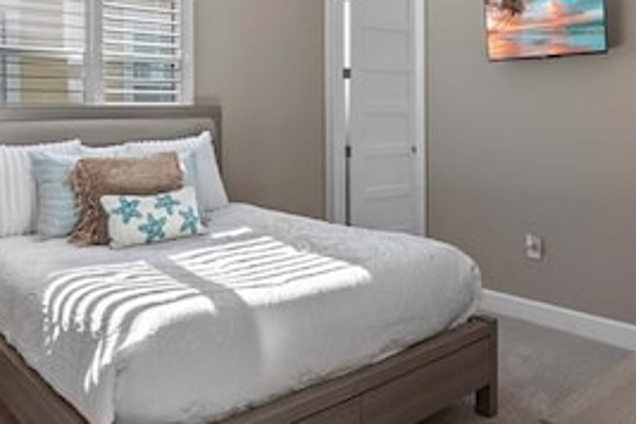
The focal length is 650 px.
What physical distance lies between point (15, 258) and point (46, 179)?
558 millimetres

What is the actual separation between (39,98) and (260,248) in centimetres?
172

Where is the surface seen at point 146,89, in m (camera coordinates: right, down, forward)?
(-1.07, -0.78, 3.95)

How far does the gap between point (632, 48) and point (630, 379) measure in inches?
99.6

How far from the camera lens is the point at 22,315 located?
2308 millimetres

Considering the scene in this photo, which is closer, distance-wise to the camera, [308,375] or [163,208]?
[308,375]

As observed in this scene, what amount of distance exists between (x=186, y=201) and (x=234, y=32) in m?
1.70

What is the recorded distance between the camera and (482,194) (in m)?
4.05

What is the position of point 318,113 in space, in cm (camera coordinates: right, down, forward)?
(0, -77, 483)

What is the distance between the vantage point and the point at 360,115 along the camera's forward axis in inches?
193

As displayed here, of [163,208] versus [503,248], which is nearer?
[163,208]

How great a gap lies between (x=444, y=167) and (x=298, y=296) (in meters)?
2.38

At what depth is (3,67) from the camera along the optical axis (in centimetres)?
337

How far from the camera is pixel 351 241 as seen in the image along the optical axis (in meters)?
2.72

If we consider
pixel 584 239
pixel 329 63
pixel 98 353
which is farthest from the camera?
pixel 329 63

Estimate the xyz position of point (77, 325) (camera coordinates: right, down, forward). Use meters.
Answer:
(-0.71, 0.32, 1.98)

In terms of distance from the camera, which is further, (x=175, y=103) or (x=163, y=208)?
(x=175, y=103)

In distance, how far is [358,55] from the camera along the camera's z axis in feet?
15.8

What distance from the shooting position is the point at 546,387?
308 centimetres

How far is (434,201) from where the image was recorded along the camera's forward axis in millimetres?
4312

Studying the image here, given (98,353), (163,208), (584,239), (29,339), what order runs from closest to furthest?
1. (98,353)
2. (29,339)
3. (163,208)
4. (584,239)

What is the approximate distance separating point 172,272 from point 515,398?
161 cm

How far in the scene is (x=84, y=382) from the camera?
1.86 metres
